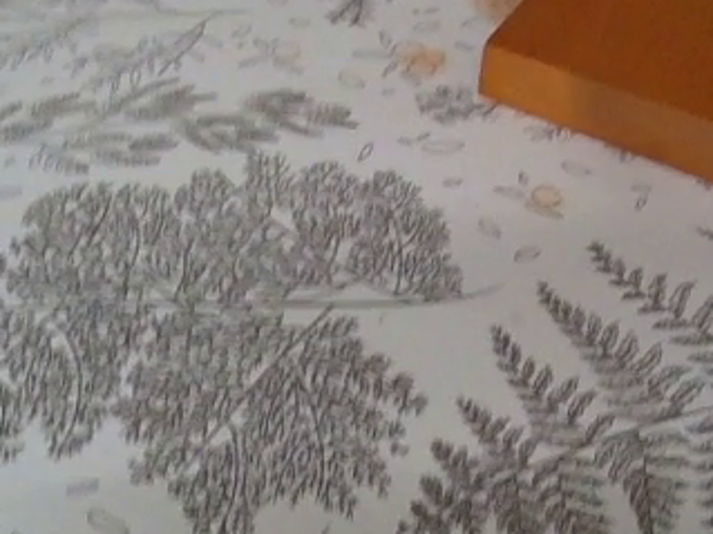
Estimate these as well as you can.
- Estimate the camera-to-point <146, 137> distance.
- Roughly 0.241 m.
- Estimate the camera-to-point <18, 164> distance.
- Roughly 0.234 m.
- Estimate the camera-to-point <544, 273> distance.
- Roughly 0.208 m.
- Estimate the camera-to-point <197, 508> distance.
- Roughly 0.168 m.
